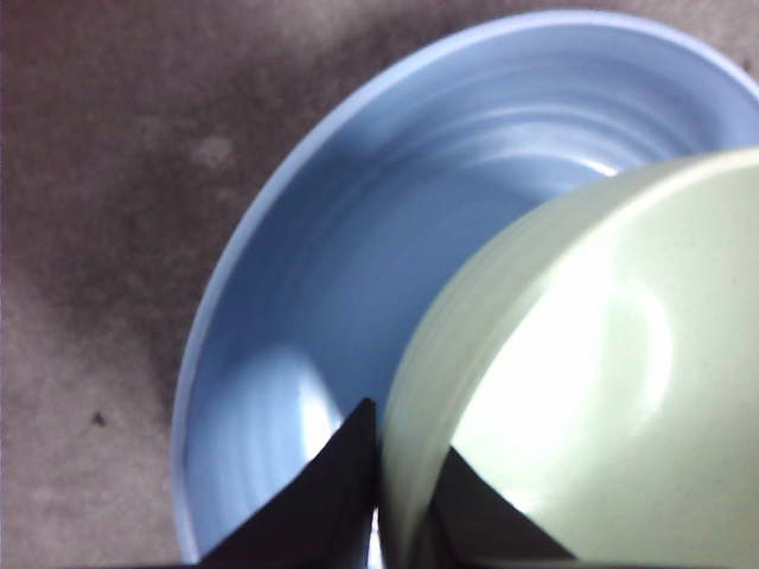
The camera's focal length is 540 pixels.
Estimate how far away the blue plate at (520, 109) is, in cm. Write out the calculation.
Real span ≈ 15.8 cm
Edge pixels: (176, 400), (673, 31)
Apparent span = sqrt((673 - 176)^2 + (400 - 31)^2) = 619 px
Depth = focal length * real span / apparent span = 540 * 15.8 / 619 = 13.8 cm
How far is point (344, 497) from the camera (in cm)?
8.2
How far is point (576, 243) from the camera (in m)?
0.077
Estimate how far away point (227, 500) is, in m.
0.135
